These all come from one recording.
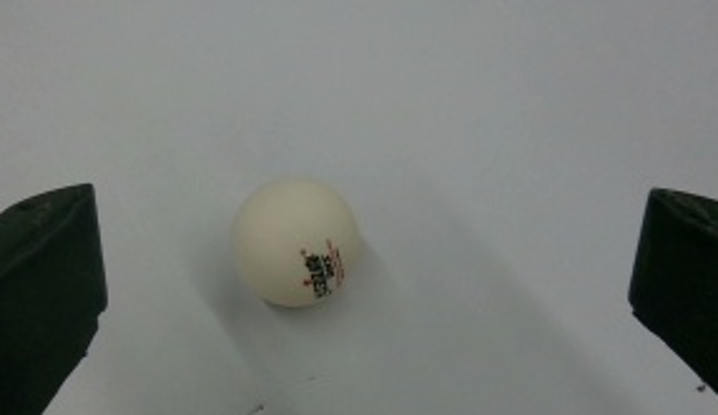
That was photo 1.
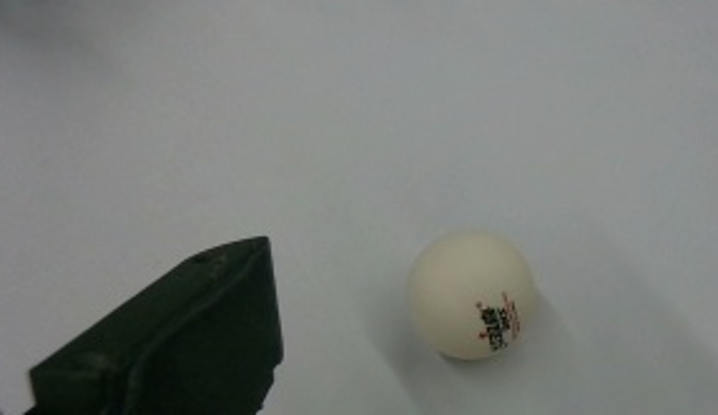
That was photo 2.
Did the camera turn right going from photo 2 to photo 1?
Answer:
Yes
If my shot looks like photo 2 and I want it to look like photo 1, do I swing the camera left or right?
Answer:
Right
